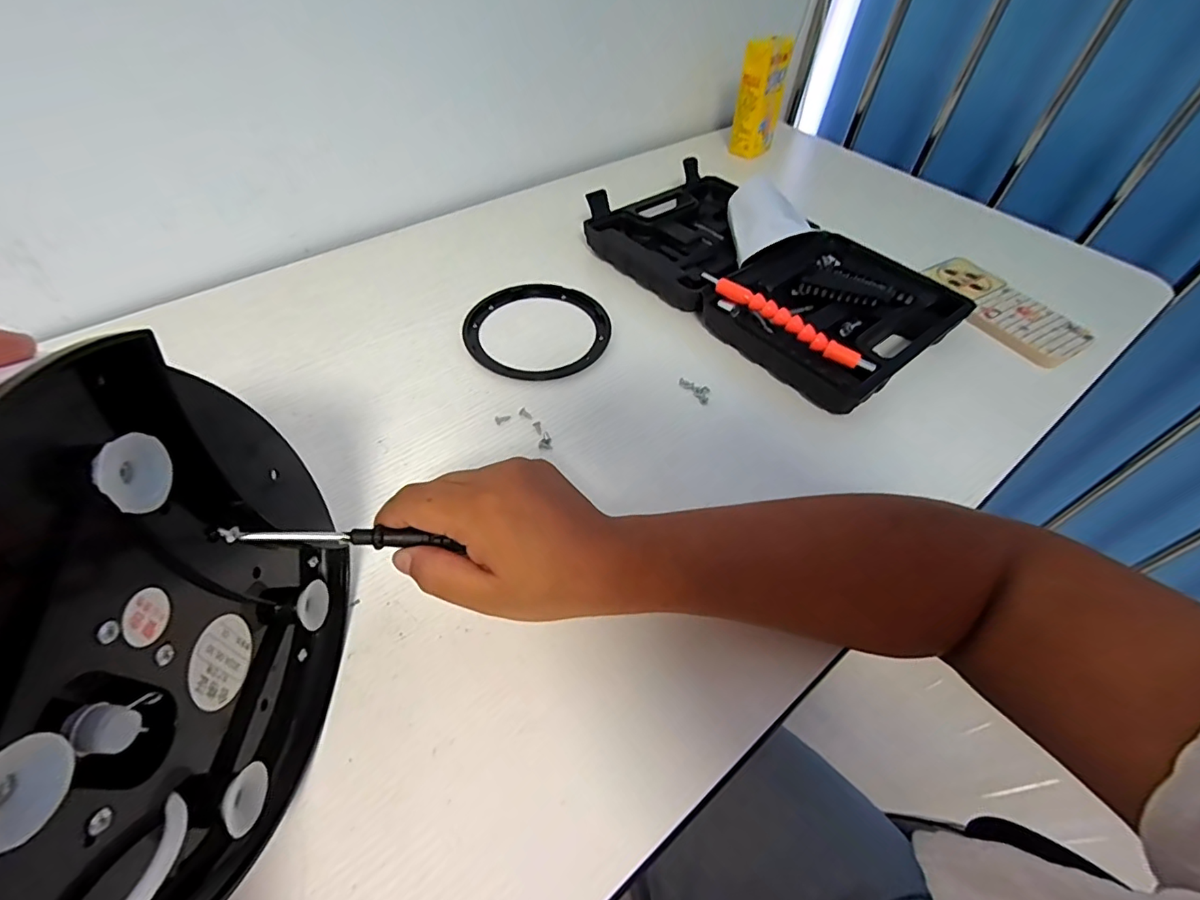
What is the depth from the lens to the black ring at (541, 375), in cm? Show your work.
Edges: (461, 332), (611, 332)
True size across the view ≈ 13.8 cm
Size in pixels = 611 - 461 = 150 px
Focal length ≈ 530 px
Depth = focal length * true size / size in pixels = 530 * 13.8 / 150 = 48.8 cm
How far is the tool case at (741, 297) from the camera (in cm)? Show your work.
Edges: (586, 194), (910, 361)
True size across the view ≈ 36.8 cm
Size in pixels = sqrt((910 - 586)^2 + (361 - 194)^2) = 365 px
Depth = focal length * true size / size in pixels = 530 * 36.8 / 365 = 53.4 cm
